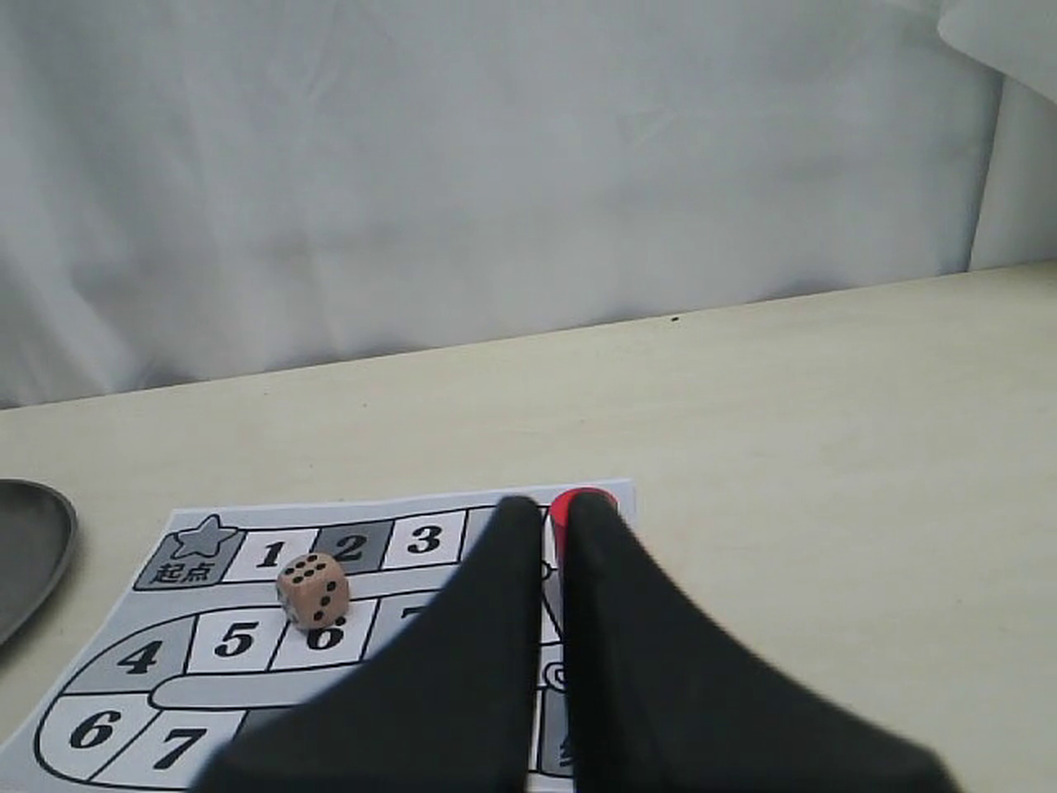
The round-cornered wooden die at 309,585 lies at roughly 412 mm from the camera.
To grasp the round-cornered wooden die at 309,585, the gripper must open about 34 mm.
